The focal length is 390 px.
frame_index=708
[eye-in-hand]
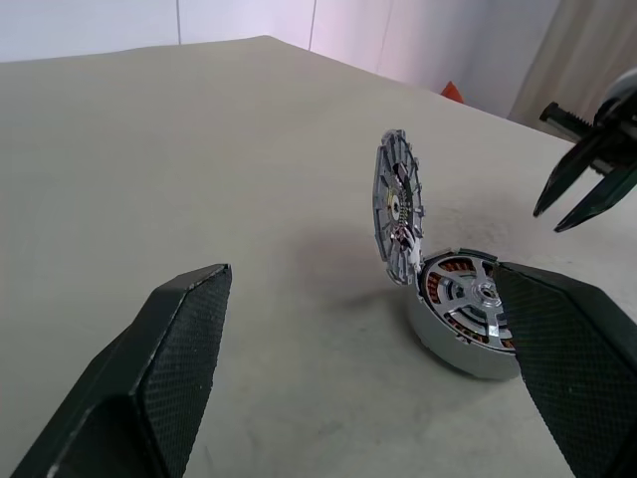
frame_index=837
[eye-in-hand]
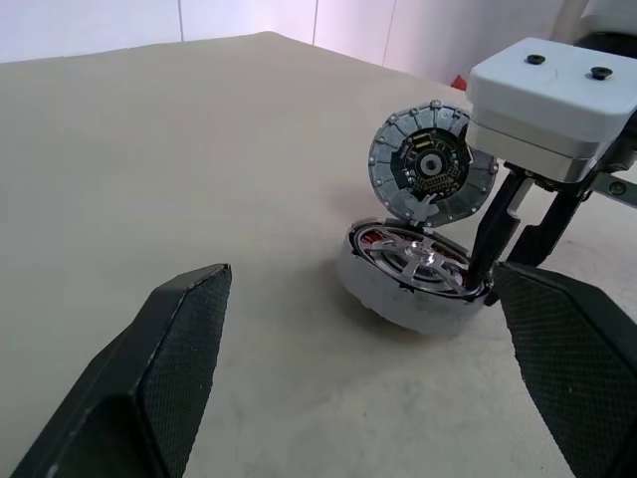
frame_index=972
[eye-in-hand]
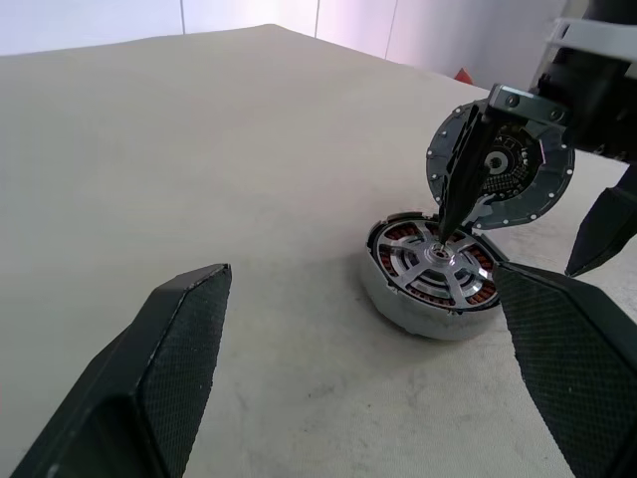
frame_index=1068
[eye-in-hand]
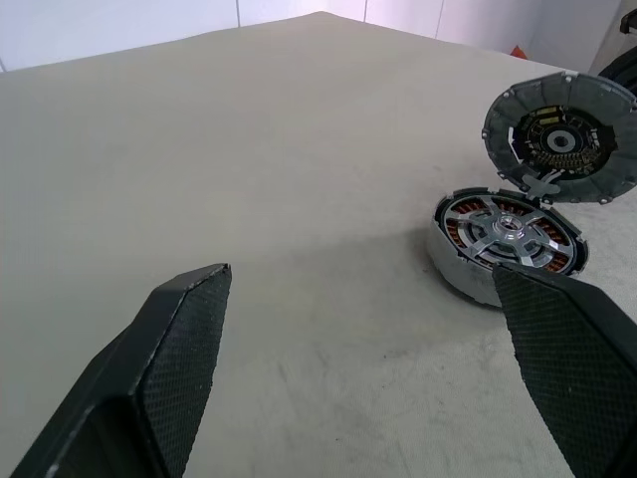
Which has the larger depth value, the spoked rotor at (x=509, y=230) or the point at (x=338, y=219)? The point at (x=338, y=219).
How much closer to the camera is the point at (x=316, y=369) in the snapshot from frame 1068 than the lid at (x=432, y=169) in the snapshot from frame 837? 3.9 cm.
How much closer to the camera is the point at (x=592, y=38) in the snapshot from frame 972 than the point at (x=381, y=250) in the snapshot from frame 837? 7.4 cm.
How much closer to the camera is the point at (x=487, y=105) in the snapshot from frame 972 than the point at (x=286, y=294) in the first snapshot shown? 7.2 cm.
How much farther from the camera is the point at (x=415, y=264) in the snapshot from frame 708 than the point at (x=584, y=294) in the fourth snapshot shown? 16.7 cm.
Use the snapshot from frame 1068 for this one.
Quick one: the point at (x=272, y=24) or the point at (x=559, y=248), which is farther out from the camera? The point at (x=272, y=24).
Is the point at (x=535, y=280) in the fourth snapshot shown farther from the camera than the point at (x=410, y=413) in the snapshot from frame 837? No.
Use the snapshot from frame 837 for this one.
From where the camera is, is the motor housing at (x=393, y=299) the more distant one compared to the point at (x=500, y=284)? Yes.
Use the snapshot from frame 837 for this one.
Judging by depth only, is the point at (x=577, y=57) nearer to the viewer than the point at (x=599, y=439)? No.
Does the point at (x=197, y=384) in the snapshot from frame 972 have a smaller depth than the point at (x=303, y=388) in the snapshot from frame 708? Yes.
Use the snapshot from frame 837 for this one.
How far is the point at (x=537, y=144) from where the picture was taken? Approx. 12.9 cm.
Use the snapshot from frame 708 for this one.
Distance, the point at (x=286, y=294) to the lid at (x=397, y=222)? Approx. 8.5 cm.
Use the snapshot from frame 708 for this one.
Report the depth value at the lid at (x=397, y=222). Approx. 22.3 cm.
